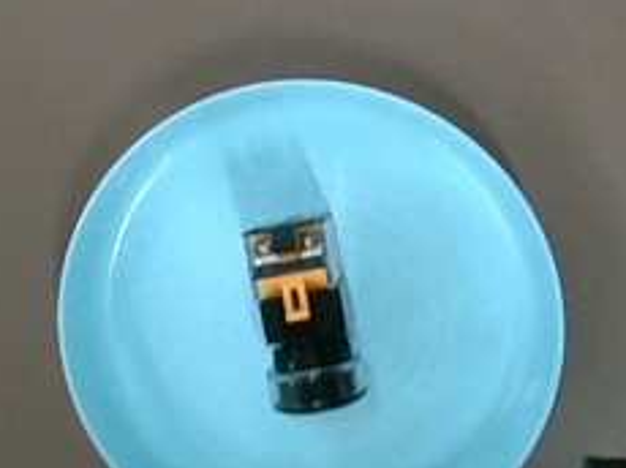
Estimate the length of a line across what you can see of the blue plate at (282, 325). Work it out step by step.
Physical size ≈ 18.6 cm
Opposite edges: (61, 325), (562, 325)
Size in pixels = 562 − 61 = 501 px
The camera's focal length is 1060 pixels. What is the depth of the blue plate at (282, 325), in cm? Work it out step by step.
Distance = focal length × physical size ÷ size in pixels = 1060 × 18.6 ÷ 501 = 39.4 cm
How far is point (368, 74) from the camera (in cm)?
39.5
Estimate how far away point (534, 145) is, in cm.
39.3
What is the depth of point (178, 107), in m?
0.40
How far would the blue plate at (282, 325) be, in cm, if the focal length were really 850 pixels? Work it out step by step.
Distance = focal length × physical size ÷ size in pixels = 850 × 18.6 ÷ 501 = 31.6 cm
